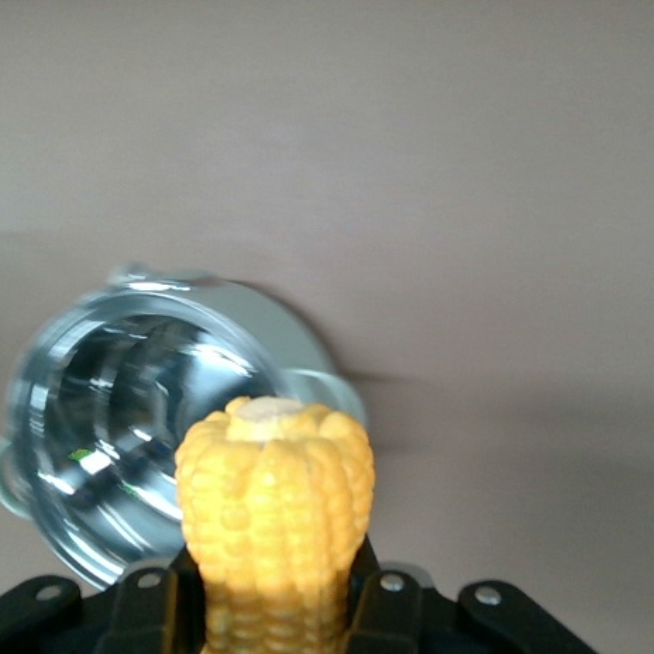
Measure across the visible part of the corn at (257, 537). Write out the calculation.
Real size ≈ 4.3 cm
Opposite edges: (185, 537), (364, 537)
Size in the image = 364 − 185 = 179 px
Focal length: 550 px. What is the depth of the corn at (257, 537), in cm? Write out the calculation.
Distance = focal length × real size / size in the image = 550 × 4.3 / 179 = 13.2 cm
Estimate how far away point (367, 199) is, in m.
0.469
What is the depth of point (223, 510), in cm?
12.2
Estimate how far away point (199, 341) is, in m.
0.490
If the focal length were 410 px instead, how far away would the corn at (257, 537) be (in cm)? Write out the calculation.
Distance = focal length × real size / size in the image = 410 × 4.3 / 179 = 9.8 cm
